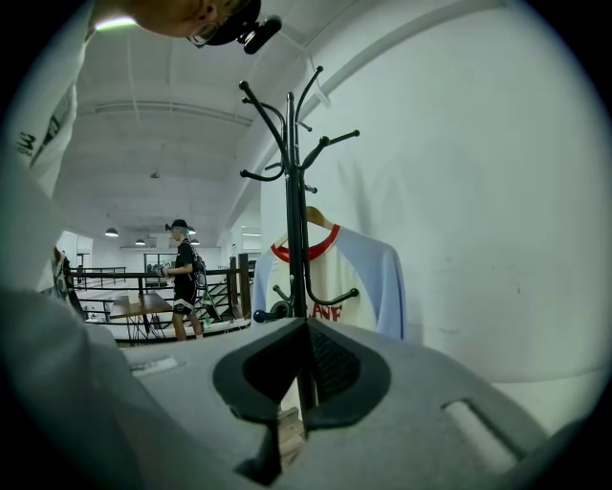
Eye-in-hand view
Estimate the true distance between the spot at <264, 300> and the rack at <292, 192>. Reply in plain English.
About 36.7cm apart.

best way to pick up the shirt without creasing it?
Lift it by its hanger.

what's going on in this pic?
A fisheye view past a dark gripper shows a black coat stand with a shirt on a hanger by a white wall, with people around in a large white room.

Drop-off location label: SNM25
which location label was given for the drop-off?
SNM25

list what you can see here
A black coat stand, a shirt on a hanger, dark gripper jaws, people, railings, a table and ceiling lights.

